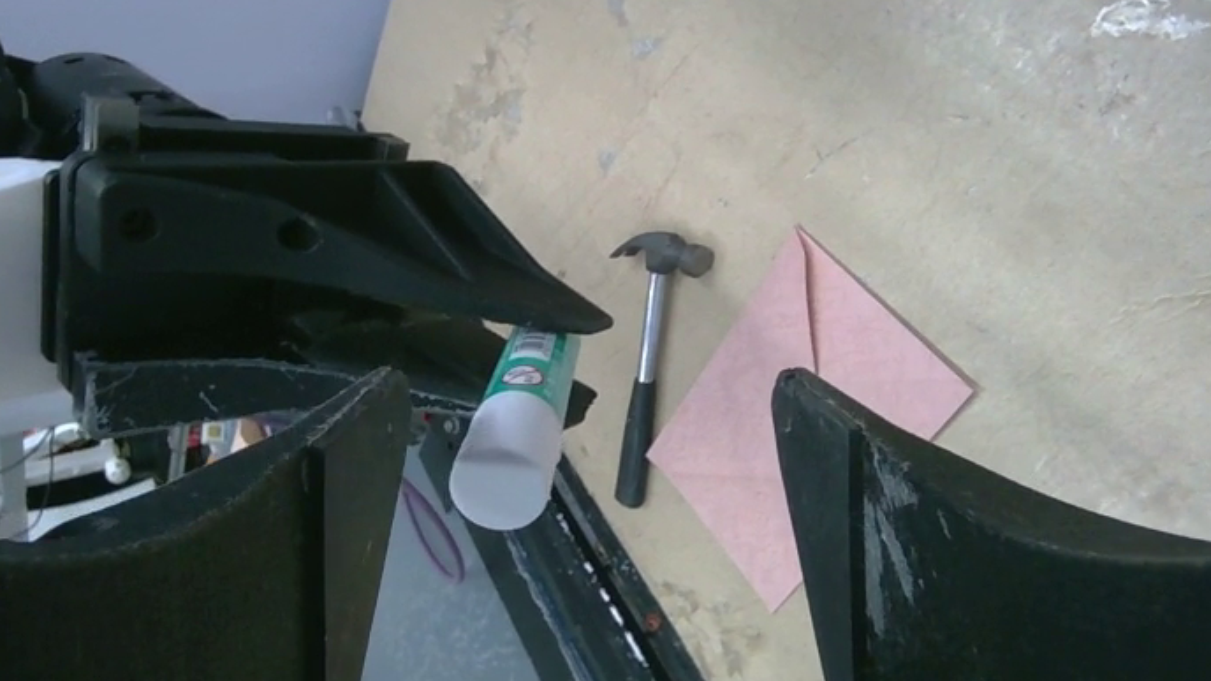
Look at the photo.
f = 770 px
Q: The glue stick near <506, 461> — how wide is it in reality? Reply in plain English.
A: Somewhere near 2.0 centimeters.
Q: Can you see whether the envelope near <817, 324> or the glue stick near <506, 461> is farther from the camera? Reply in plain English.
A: It would be the envelope.
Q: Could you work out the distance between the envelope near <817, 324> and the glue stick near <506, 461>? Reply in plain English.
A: Roughly 23.3 centimeters.
